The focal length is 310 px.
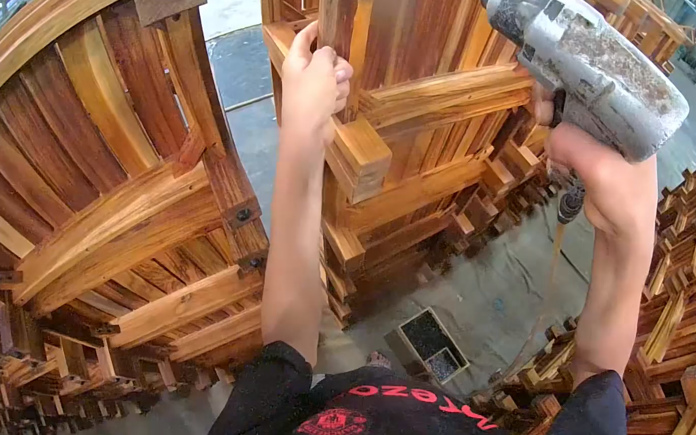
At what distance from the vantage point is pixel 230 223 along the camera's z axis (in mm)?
338

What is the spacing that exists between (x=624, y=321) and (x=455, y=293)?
136.4 centimetres

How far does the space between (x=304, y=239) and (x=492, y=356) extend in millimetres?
1394

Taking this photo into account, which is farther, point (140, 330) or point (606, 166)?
point (140, 330)

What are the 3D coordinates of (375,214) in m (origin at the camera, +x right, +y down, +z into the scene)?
(0.062, -0.006, 0.714)

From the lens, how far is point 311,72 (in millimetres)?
260

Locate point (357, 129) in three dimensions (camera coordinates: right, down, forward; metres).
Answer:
(0.010, -0.111, 0.385)

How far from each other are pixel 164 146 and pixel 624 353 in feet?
1.950

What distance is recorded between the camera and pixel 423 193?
76.5cm

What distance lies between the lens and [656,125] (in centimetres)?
7.9

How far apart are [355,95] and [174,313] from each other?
1.782 ft

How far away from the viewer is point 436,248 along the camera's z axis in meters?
1.334

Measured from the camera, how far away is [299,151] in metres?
0.268

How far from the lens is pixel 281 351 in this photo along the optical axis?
1.124ft

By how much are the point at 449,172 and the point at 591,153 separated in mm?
653

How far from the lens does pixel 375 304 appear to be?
1.407 m

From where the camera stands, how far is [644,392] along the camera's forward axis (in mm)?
465

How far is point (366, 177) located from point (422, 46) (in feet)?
0.695

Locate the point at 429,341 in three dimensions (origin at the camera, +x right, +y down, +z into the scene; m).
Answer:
(0.374, 0.597, 1.371)
